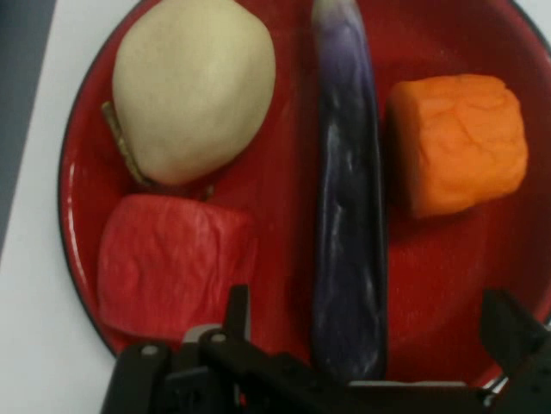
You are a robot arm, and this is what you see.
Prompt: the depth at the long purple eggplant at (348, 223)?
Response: 23.1 centimetres

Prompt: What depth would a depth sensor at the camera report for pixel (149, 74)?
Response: 22.8 centimetres

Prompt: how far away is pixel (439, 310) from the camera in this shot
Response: 25.6 centimetres

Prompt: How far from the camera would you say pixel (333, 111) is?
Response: 23.8 centimetres

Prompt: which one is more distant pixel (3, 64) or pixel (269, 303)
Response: Pixel (3, 64)

